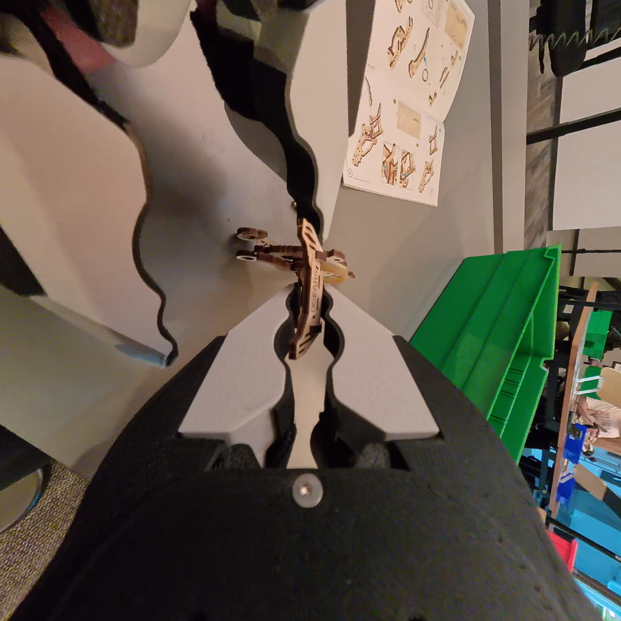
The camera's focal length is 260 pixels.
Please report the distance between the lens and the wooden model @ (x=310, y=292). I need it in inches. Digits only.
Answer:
4.5
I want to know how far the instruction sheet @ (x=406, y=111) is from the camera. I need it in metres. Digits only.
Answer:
0.242
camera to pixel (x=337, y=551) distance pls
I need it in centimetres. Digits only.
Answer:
4.2
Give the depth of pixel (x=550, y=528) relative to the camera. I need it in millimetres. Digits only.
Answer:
3237
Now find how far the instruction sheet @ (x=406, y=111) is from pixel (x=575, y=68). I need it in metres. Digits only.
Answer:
1.871
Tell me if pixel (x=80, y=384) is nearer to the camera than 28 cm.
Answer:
Yes
